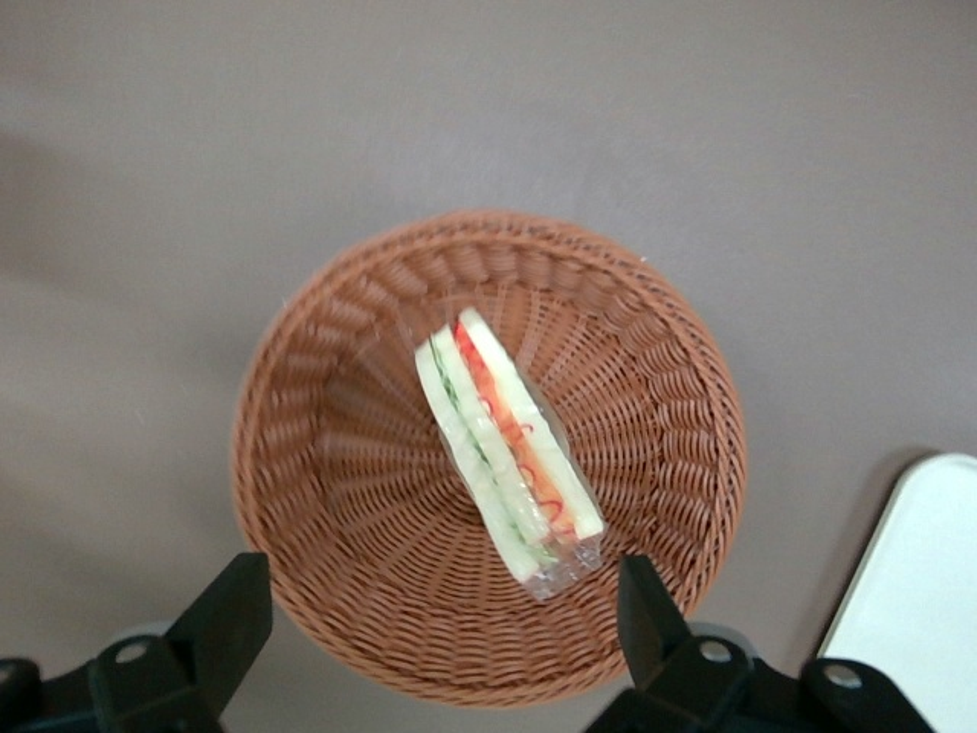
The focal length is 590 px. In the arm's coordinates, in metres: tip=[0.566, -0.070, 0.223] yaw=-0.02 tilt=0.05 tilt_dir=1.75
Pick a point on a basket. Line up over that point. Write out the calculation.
Basket: pixel (335, 503)
Going straight down, the gripper lands at: (470, 449)
Gap right in the picture ≈ -0.092 m
Gap up in the picture ≈ -0.055 m
Picture right, in the arm's axes = (cos(yaw), sin(yaw)) = (cos(-0.02), sin(-0.02)) = (1.000, -0.020)
Picture up, in the arm's axes = (-sin(yaw), cos(yaw)) = (0.020, 1.000)
Move = gap right × picture right + gap up × picture up = -0.092 × (1.000, -0.020) + (-0.055) × (0.020, 1.000) = (-0.093, -0.053) m
Goal = tip + move = (0.566, -0.070) + (-0.093, -0.053) = (0.473, -0.123) m
Length of the move = √((-0.093)² + (-0.053)²) = 0.107 m
Lined up before moving (within 0.02 m)? 0.107 ≥ 0.02, so no
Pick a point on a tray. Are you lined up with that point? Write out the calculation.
Tray: pixel (916, 597)
Going straight down, the gripper lands at: (470, 449)
Gap right in the picture ≈ 0.299 m
Gap up in the picture ≈ -0.129 m
Picture right, in the arm's axes = (cos(yaw), sin(yaw)) = (cos(-0.02), sin(-0.02)) = (1.000, -0.020)
Picture up, in the arm's axes = (-sin(yaw), cos(yaw)) = (0.020, 1.000)
Move = gap right × picture right + gap up × picture up = 0.299 × (1.000, -0.020) + (-0.129) × (0.020, 1.000) = (0.296, -0.135) m
Goal = tip + move = (0.566, -0.070) + (0.296, -0.135) = (0.862, -0.205) m
Length of the move = √(0.296² + (-0.135)²) = 0.325 m
Lined up (within 0.02 m)? 0.325 ≥ 0.02, so no
